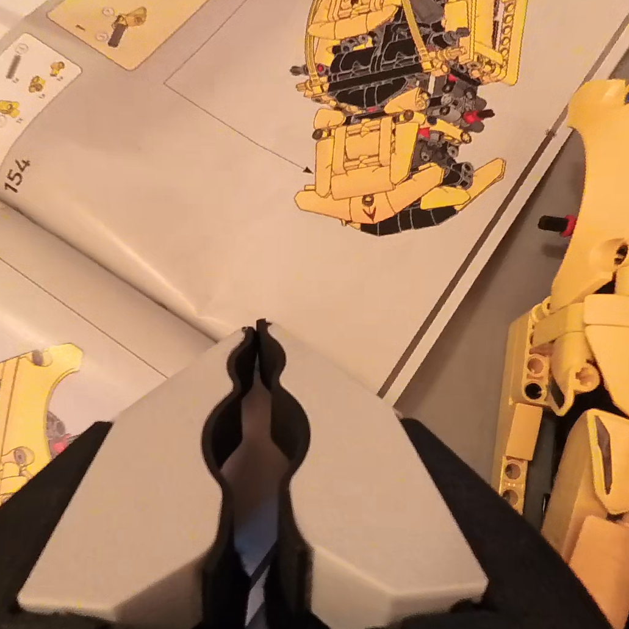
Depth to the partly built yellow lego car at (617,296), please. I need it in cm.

The camera is 13.1 centimetres from the partly built yellow lego car at (617,296).

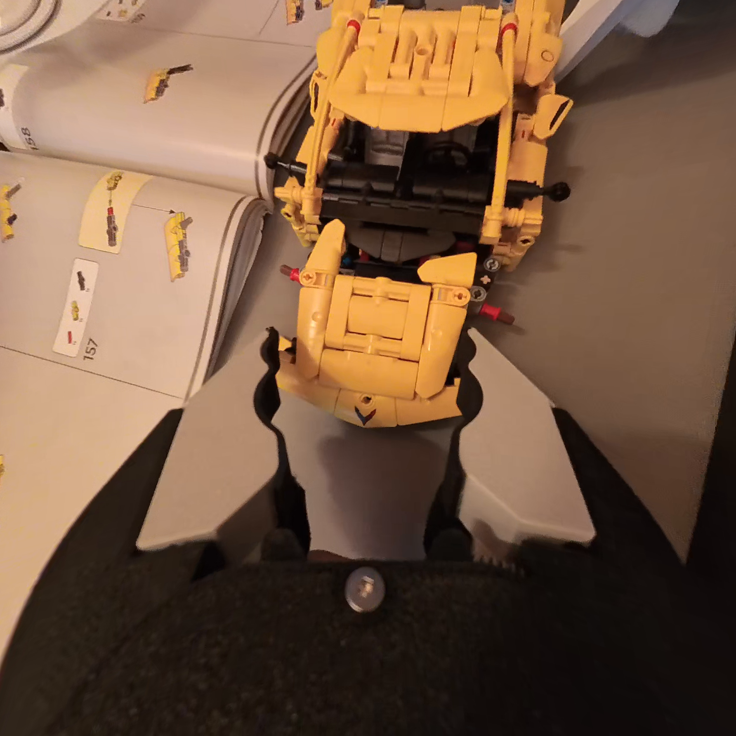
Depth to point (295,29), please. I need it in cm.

The camera is 22.5 centimetres from point (295,29).

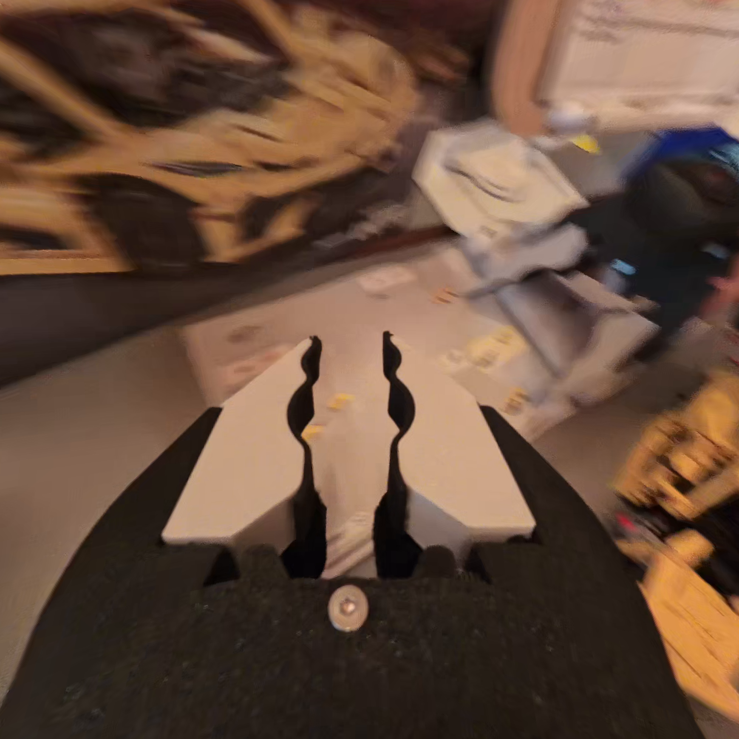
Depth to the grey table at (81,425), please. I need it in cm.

The camera is 20.4 centimetres from the grey table at (81,425).

